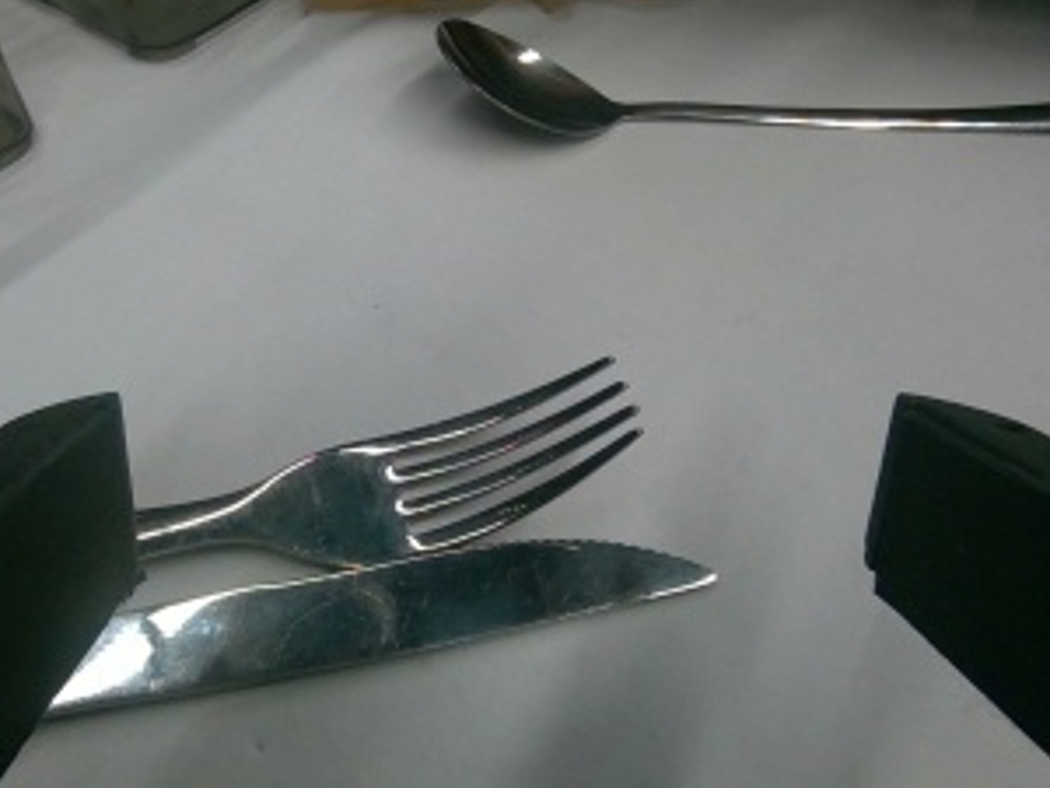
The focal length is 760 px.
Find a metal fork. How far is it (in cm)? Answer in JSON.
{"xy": [334, 513], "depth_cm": 13.2}
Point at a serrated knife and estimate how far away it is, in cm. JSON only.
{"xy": [257, 635], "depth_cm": 11.9}
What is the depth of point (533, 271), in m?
0.170
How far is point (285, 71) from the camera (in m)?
0.208
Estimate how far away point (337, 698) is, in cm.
11.6
